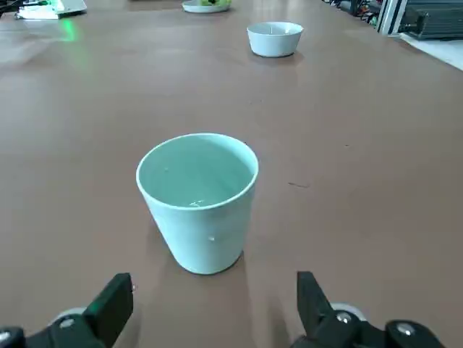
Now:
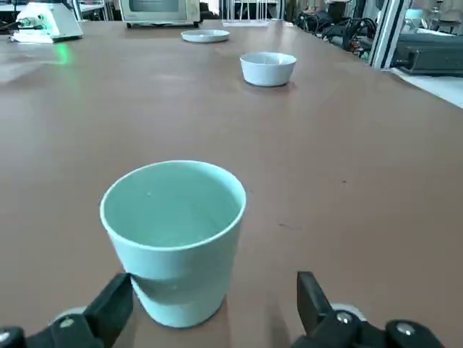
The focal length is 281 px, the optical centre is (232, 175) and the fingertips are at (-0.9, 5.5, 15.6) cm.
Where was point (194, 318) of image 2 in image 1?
[216, 267]
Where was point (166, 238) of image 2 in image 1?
[187, 201]
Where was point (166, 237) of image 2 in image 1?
[187, 200]
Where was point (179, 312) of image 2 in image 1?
[205, 259]
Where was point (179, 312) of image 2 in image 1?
[205, 260]
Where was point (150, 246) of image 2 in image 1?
[177, 206]
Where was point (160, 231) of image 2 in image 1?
[182, 196]
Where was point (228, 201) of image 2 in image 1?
[240, 169]
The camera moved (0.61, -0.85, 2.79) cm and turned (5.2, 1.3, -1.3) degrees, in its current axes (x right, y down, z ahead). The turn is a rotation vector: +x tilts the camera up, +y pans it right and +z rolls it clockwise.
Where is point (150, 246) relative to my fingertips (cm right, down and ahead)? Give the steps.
In image 1: (177, 206)
Lens distortion: small
With the camera's turn undone = (177, 206) rotated by (-5.2, -1.3, 1.3) degrees = (169, 231)
Shift in x = 169 − 150 = 19 px
Pixels from centre = 169 − 232 = -63 px
Depth = (focal length × move right − pixels from centre × move ahead) / shift = (281 × 0.61 − (-63) × 2.79) / 19 = (171.41 − (-175.77)) / 19 = 347.18 / 19 = 18.3 cm
Right of the camera = (x − centre x) × depth / focal length = (150 − 232) × 18.3 / 281 = -5.3 cm
Down from the camera = (y − centre y) × depth / focal length = (246 − 175) × 18.3 / 281 = 4.6 cm
From the fingertips = (right, down, depth) − fingertips = (-5.3, 4.6, 18.3) − (-0.9, 5.5, 15.6) = (-4.4, -0.9, 2.7) cm
Would closing now pinch that exact spot? no
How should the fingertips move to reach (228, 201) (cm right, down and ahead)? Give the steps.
In image 1: (240, 169)
Lens distortion: too large to triangulate
Estimated depth ≈ 16.4 cm
Right of the camera = (x − centre x) × depth / focal length = (228 − 232) × 16.4 / 281 = -0.2 cm
Down from the camera = (y − centre y) × depth / focal length = (201 − 175) × 16.4 / 281 = 1.5 cm
From the fingertips = (right, down, depth) − fingertips = (-0.2, 1.5, 16.4) − (-0.9, 5.5, 15.6) = (0.7, -4.0, 0.8) cm
Would closing now pinch that exact spot? no
